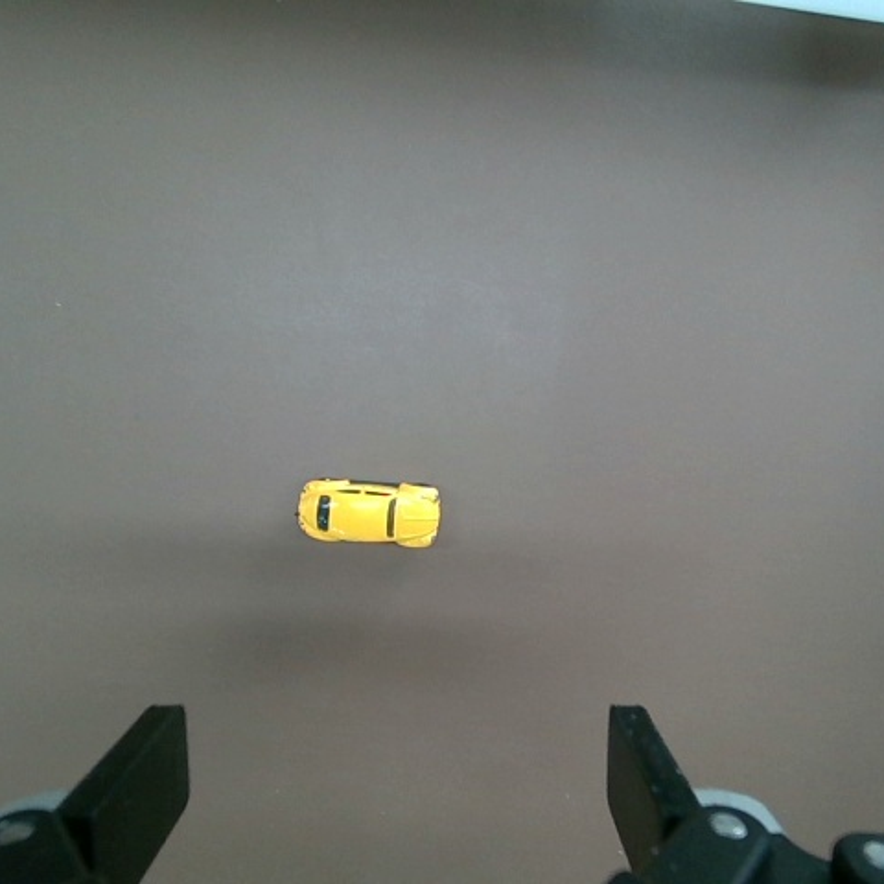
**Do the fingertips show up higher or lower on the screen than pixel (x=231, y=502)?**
Lower.

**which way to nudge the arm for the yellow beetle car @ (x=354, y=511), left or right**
Left.

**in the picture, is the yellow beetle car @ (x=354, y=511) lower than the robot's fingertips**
No.

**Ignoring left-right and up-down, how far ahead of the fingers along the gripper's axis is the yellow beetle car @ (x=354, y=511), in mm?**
363 mm.

